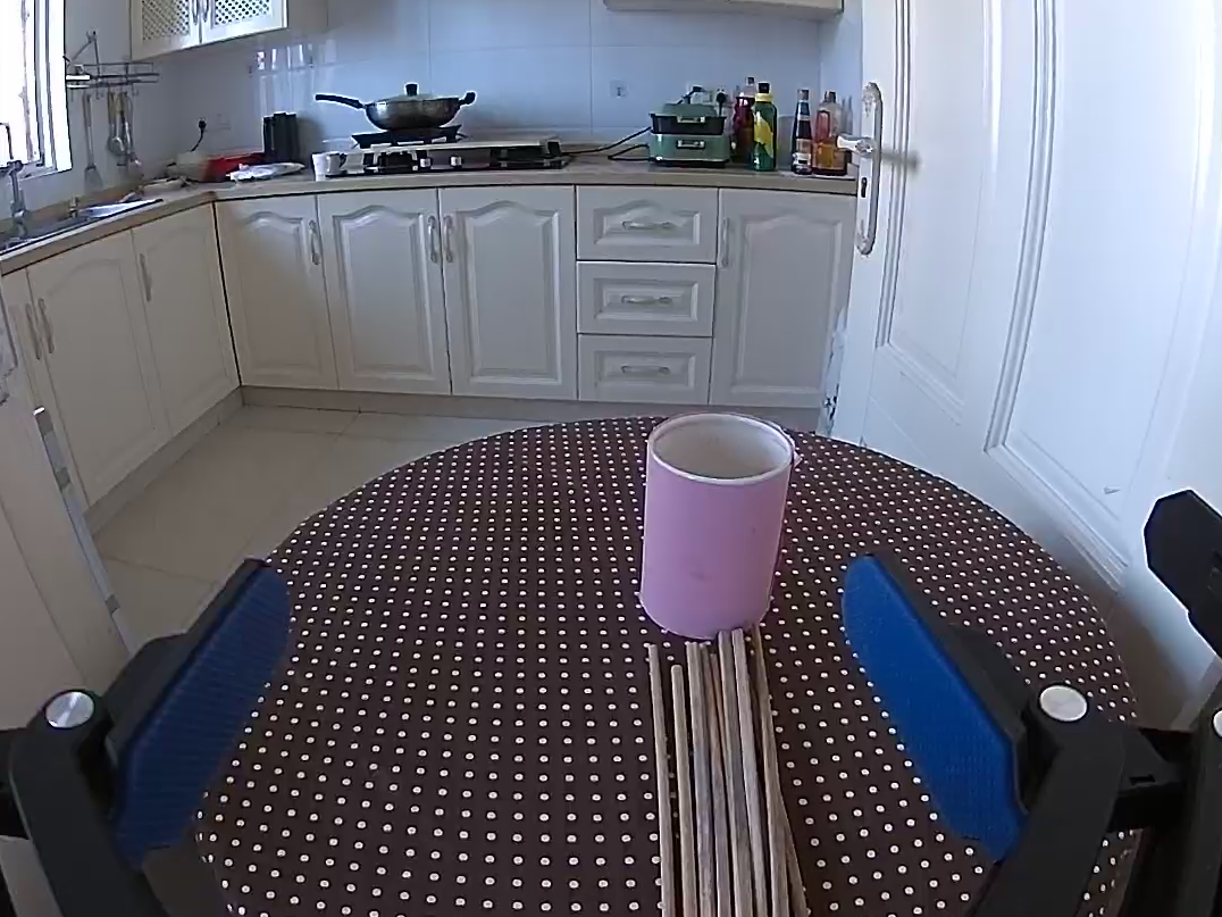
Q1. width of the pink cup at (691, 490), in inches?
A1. 2.8

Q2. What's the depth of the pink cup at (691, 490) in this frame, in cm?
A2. 33.0

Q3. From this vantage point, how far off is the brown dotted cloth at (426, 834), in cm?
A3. 24.6

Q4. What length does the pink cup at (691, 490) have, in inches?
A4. 4.8

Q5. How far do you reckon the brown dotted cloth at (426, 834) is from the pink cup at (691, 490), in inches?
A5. 7.9

